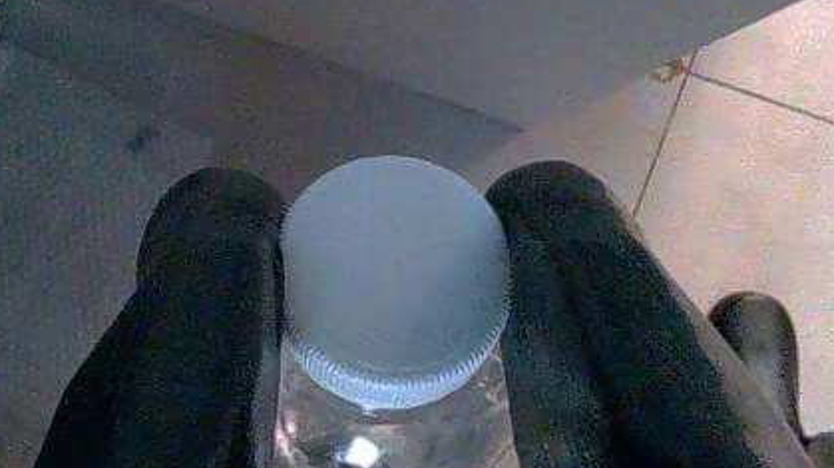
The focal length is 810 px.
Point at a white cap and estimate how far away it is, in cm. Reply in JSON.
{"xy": [395, 249], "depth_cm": 9.0}
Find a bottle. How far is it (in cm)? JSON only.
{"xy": [403, 449], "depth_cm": 10.8}
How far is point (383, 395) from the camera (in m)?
0.090
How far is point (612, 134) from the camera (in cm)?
66.1
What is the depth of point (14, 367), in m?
0.709
